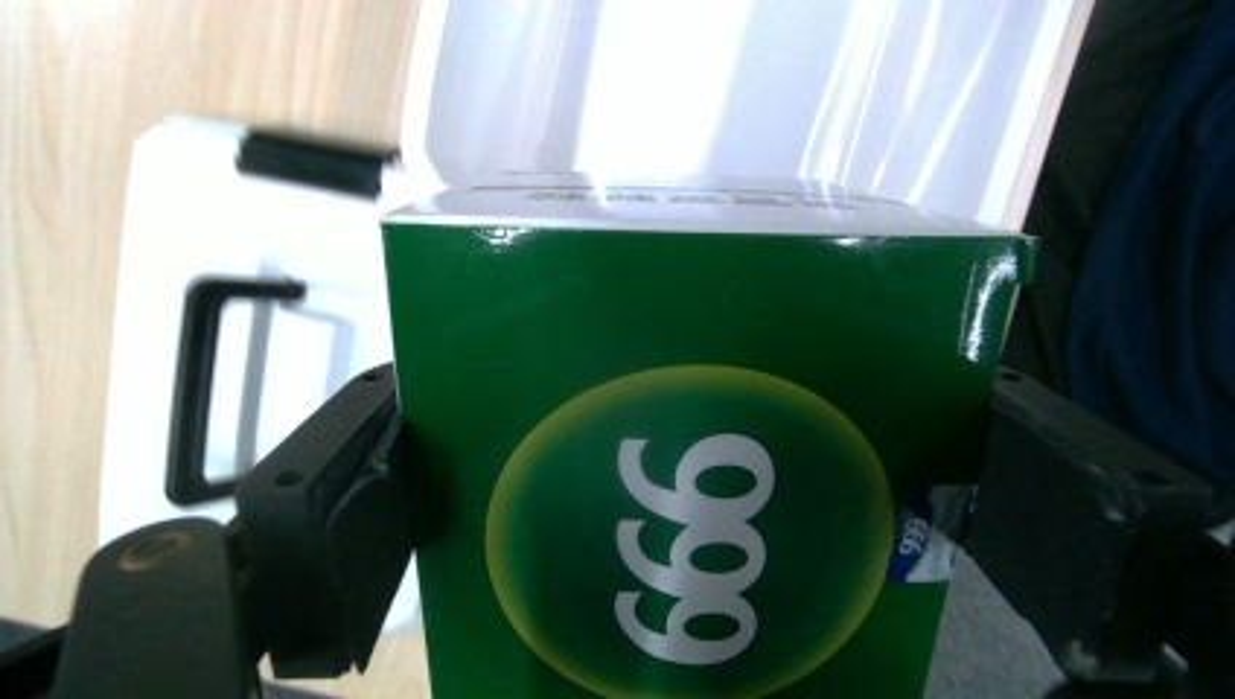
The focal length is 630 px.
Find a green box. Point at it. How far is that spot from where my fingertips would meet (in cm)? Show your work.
Where the fingertips would meet: pixel (671, 391), depth ≈ 11.4 cm
Green box: pixel (697, 353), depth ≈ 7.5 cm
Ahead = object depth - fingertip depth = 7.5 - 11.4 = -3.9 cm
Right of the fingertips ≈ 0.0 cm
Down from the fingertips ≈ -0.7 cm
Distance = √(ahead² + right² + down²) = √((-3.9)² + 0.0² + (-0.7)²) = 4.0 cm
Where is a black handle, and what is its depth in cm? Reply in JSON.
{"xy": [187, 487], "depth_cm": 27.5}
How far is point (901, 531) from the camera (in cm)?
8.3
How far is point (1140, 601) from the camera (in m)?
0.064
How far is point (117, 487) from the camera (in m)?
0.318
